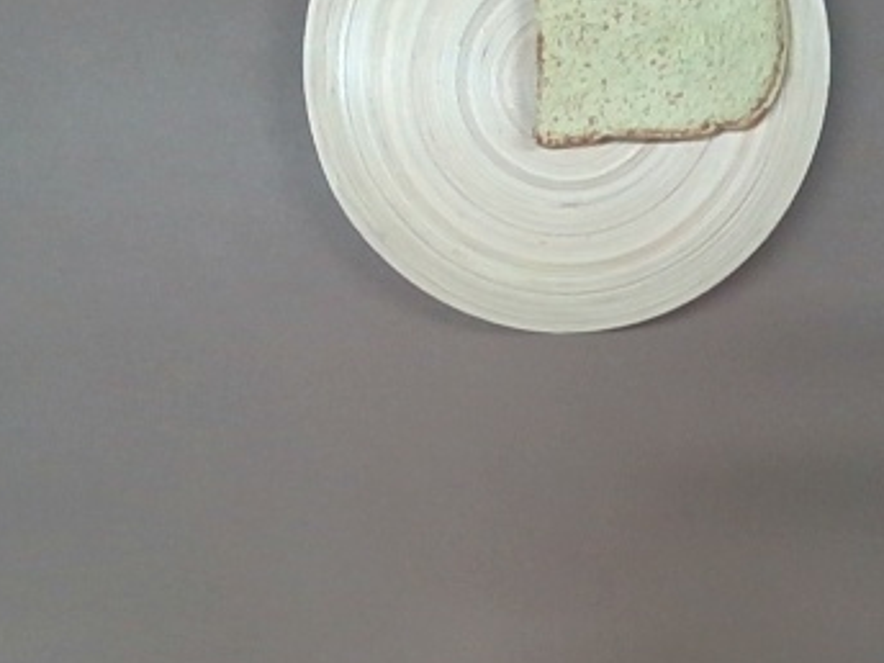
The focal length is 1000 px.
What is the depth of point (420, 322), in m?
0.639
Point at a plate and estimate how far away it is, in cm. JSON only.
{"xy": [589, 237], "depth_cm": 60.6}
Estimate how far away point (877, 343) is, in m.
0.625
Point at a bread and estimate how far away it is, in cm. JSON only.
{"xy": [664, 42], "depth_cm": 56.9}
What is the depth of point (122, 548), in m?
0.669
